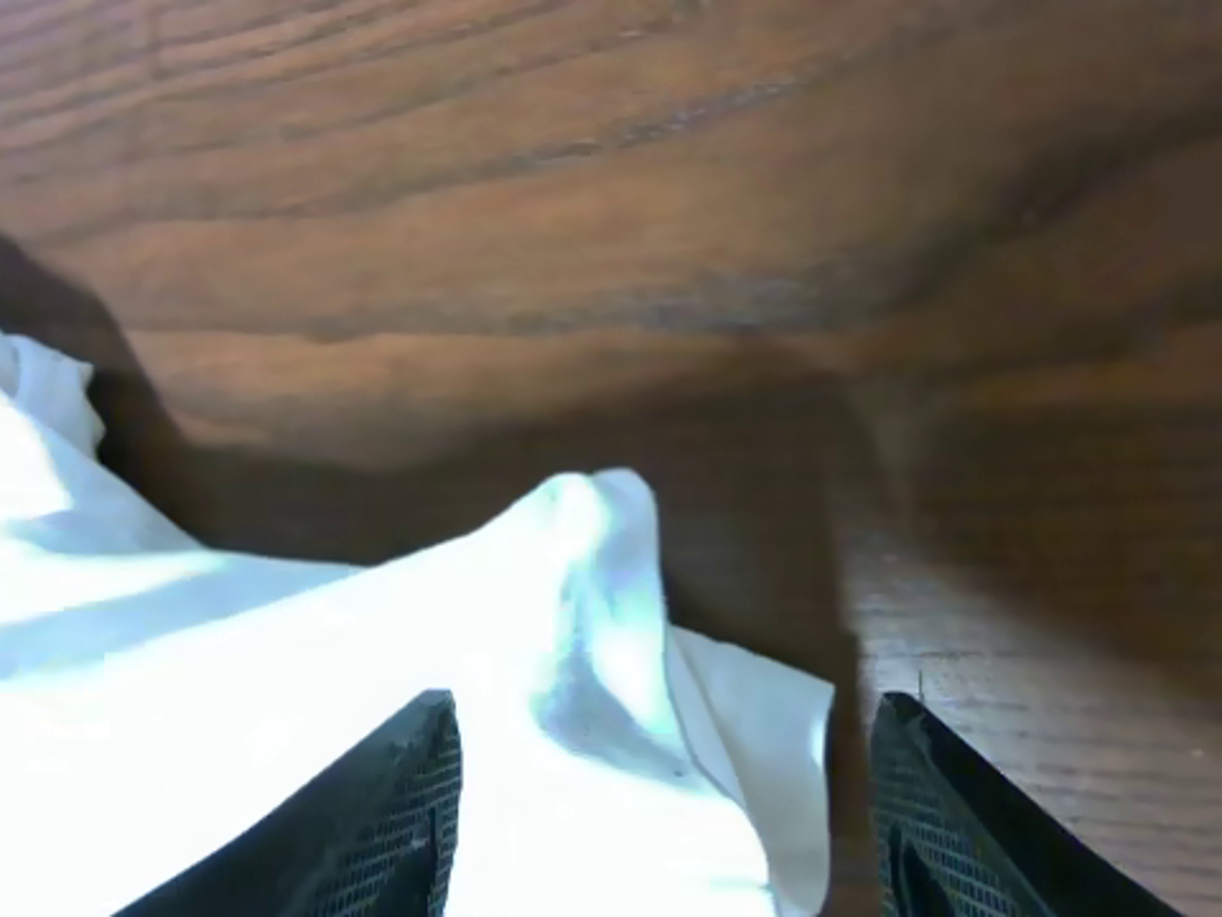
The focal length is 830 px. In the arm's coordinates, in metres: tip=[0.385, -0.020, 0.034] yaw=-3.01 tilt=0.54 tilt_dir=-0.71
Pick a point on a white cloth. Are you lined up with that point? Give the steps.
White cloth: pixel (123, 678)
Spot straight below the gripper: (763, 664)
Offset right in the image ≈ -0.125 m
Offset up in the image ≈ -0.012 m
Image right, in the arm's axes = (cos(yaw), sin(yaw)) = (cos(-3.01), sin(-3.01)) = (-0.991, -0.131)
Image up, in the arm's axes = (-sin(yaw), cos(yaw)) = (0.131, -0.991)
Move = offset right * image right + offset up * image up = -0.125 * (-0.991, -0.131) + (-0.012) * (0.131, -0.991) = (0.122, 0.028) m
Target = tip + move = (0.385, -0.020) + (0.122, 0.028) = (0.507, 0.008) m
Length of the move = sqrt(0.122^2 + 0.028^2) = 0.125 m
Lined up (within 0.02 m)? 0.125 >= 0.02, so no
